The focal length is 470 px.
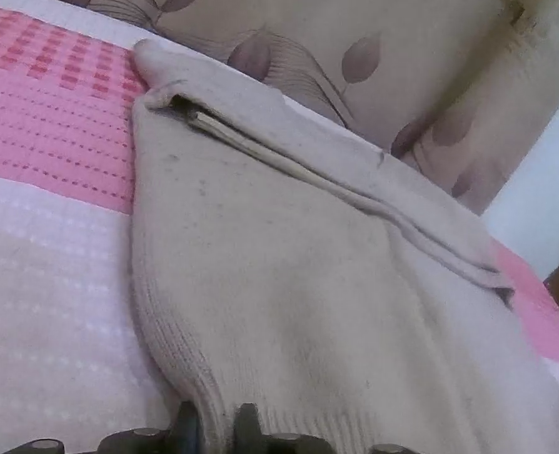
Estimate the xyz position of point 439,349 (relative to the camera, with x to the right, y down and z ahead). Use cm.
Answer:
(11.1, 7.9, 29.3)

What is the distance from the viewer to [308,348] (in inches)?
8.11

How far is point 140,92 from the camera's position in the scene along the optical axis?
369 mm

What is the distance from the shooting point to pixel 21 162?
0.712 ft

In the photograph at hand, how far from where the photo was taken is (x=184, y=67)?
402mm

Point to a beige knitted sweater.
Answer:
(322, 276)

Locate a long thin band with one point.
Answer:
(296, 168)

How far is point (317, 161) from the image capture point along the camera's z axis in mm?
415

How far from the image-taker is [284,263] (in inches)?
10.02

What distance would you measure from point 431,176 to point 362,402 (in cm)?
62.8

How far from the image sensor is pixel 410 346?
10.63 inches

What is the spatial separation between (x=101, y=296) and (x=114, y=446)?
4.15 inches

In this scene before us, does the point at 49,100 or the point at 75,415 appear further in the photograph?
the point at 49,100

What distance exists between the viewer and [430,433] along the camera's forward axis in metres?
0.216

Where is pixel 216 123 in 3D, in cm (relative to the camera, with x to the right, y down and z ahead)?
(-4.8, -8.2, 35.2)

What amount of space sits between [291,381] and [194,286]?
0.193 feet

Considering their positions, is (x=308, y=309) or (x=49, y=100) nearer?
(x=308, y=309)

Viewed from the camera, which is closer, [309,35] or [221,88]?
[221,88]
